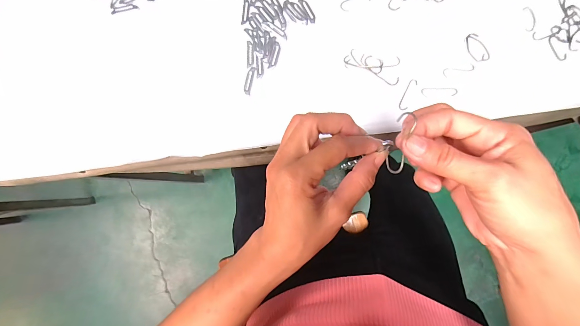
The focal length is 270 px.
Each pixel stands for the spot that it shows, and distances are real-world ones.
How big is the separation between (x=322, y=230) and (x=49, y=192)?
4.100ft

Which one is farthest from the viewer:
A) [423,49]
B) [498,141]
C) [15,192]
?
[15,192]

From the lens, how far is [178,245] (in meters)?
1.121

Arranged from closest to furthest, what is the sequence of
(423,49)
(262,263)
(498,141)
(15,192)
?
(498,141), (262,263), (423,49), (15,192)

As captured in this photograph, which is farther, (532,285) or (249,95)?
(249,95)

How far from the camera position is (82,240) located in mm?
1267

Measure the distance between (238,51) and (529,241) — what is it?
1.164 ft

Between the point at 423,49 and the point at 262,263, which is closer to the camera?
the point at 262,263

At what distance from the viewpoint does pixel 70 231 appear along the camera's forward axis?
4.116 feet

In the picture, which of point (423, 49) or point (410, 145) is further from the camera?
point (423, 49)

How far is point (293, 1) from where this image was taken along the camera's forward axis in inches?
14.37

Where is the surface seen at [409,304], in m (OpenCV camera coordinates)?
(0.130, 0.154, 0.291)

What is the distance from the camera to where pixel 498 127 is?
17.3cm

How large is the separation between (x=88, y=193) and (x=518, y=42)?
141.5cm

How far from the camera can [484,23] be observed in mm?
344

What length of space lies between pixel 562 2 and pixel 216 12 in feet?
1.471

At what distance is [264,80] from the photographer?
1.188 ft

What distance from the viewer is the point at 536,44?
335 mm

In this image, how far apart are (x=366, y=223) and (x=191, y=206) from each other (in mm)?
859

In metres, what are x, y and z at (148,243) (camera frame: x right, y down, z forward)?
(-0.614, 0.347, 1.163)

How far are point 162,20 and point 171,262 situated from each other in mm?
1001

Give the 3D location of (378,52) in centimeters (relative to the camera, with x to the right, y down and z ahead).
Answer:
(11.5, -14.4, 35.0)

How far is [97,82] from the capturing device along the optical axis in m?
0.424
